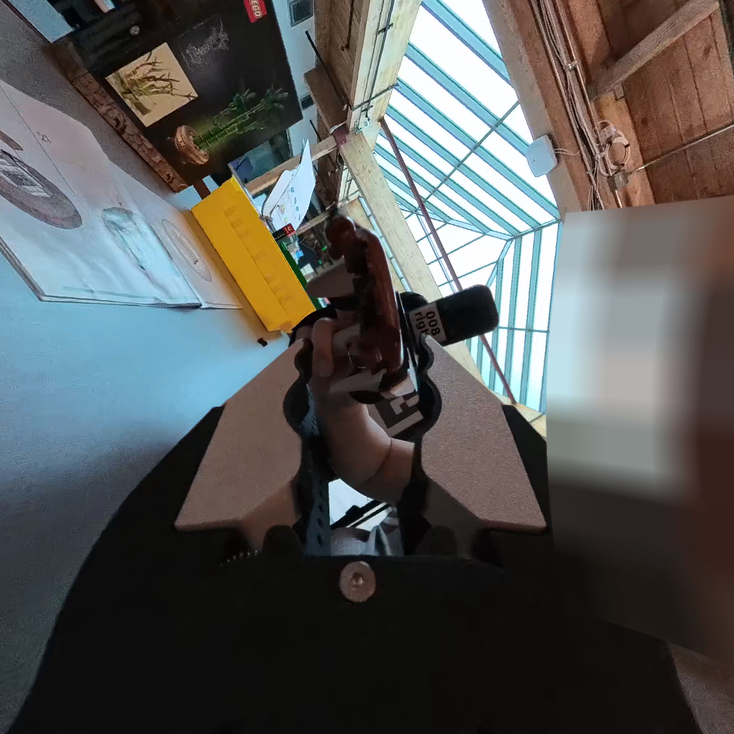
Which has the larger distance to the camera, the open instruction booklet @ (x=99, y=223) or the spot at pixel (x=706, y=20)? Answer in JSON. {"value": "spot at pixel (x=706, y=20)"}
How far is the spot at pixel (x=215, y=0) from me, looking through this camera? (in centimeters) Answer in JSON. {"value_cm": 36.2}
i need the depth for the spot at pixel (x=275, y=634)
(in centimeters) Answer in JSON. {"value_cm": 4.5}
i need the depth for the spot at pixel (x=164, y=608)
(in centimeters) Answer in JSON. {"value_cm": 4.7}
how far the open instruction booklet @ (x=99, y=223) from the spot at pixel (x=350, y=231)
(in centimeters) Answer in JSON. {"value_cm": 22.2}
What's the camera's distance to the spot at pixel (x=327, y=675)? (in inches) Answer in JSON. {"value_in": 1.6}
